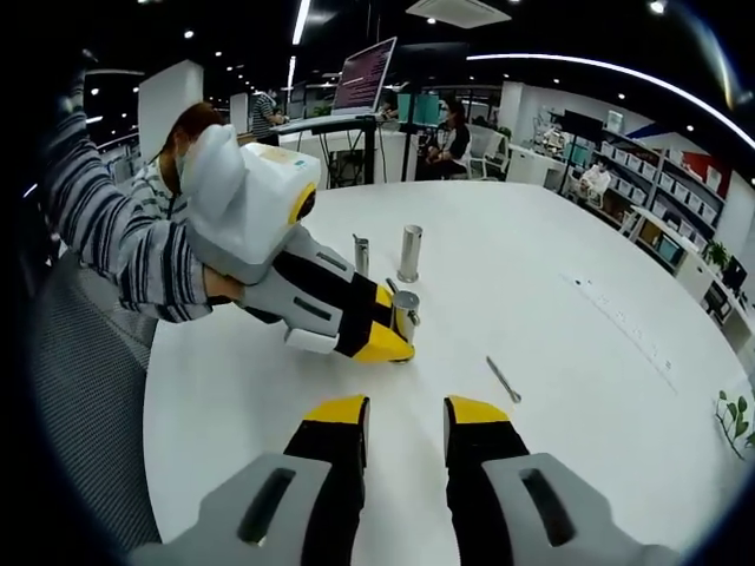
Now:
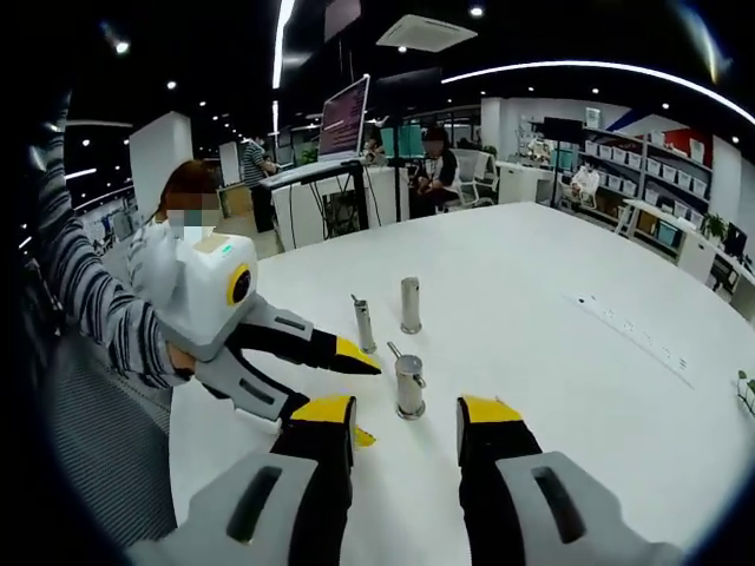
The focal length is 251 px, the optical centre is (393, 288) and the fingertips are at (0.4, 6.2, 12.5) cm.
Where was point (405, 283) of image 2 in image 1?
[408, 230]
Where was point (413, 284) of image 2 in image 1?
[416, 232]
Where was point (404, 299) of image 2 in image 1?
[404, 247]
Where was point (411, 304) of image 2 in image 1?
[411, 252]
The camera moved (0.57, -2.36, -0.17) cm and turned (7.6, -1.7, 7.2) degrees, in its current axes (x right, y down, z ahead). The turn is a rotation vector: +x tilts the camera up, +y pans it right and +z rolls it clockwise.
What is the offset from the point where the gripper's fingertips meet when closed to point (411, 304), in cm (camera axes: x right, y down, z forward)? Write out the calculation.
In image 1: (411, 252)
Lens distortion: small
With the camera's turn undone = (411, 252) rotated by (-7.6, 1.7, -7.2) degrees = (416, 283)
Shift in y = 283 - 304 = -21 px
Pixels from centre = 283 - 288 = -5 px
Depth = (focal length * move down - pixels from centre * move ahead) / shift = (251 * (-2.36) - (-5) * (-0.17)) / (-21) = (-592.36 - 0.85) / (-21) = -593.21 / (-21) = 28.2 cm
Right of the camera = (x - centre x) * depth / focal length = (411 - 393) * 28.2 / 251 = 2.0 cm
Down from the camera = (y - centre y) * depth / focal length = (304 - 288) * 28.2 / 251 = 1.8 cm
From the fingertips = (right, down, depth) - fingertips = (2.0, 1.8, 28.2) - (0.4, 6.2, 12.5) = (1.6, -4.4, 15.7) cm
If I closed now, would that point be between the fingertips? no
